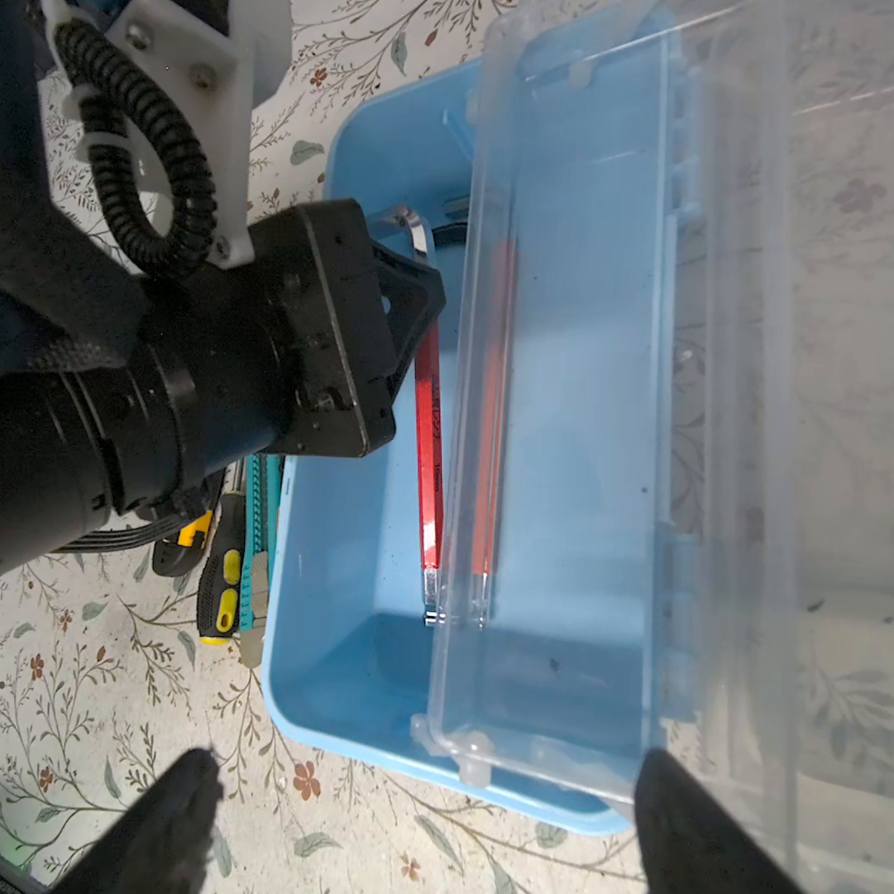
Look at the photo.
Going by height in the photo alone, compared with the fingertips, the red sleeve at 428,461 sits higher.
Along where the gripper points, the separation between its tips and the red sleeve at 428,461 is 16.3 centimeters.
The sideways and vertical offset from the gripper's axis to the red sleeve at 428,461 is 0.3 centimeters to the right and 2.4 centimeters down.
